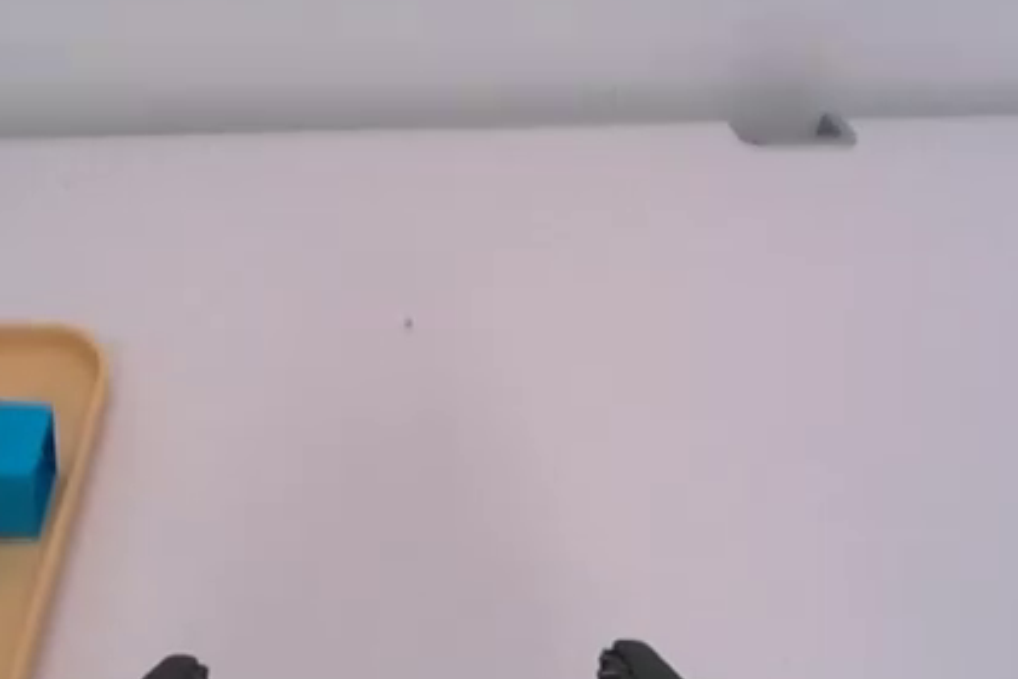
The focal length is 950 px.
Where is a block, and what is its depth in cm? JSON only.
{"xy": [18, 443], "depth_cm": 29.5}
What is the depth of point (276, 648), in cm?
28.0
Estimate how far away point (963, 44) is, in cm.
54.8
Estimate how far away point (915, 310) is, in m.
0.407
